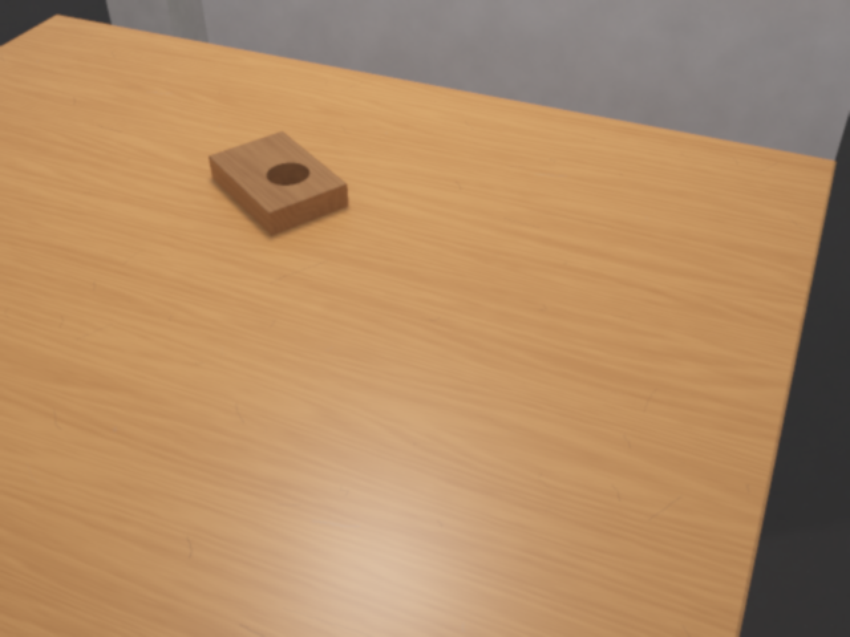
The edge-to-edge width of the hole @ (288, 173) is 3.5cm.
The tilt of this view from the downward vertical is 50°.
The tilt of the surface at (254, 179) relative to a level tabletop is 0°.
